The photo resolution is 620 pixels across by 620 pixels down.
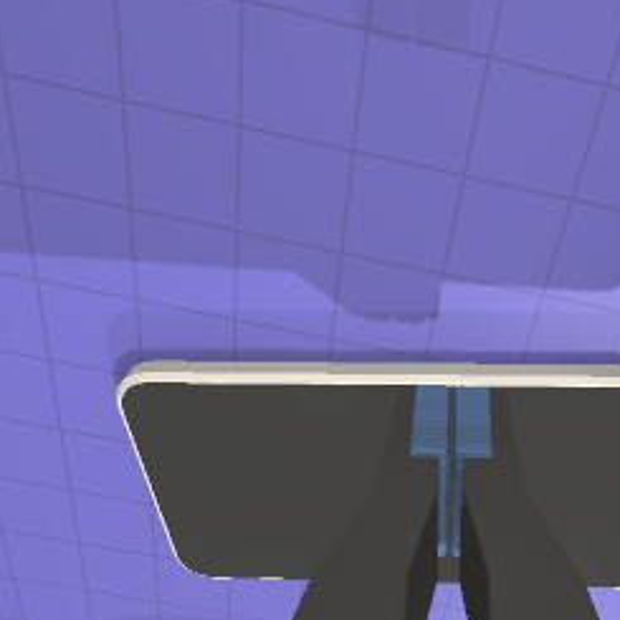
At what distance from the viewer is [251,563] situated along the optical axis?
21.2 cm

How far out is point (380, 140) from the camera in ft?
0.486

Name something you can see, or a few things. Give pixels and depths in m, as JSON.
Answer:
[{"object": "phone", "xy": [320, 436], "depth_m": 0.181}]

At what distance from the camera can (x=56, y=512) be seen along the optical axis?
0.754ft

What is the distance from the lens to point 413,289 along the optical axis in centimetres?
16.3

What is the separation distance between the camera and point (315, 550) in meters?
0.203

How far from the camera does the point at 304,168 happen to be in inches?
6.12

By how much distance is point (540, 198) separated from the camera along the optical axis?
0.476 feet
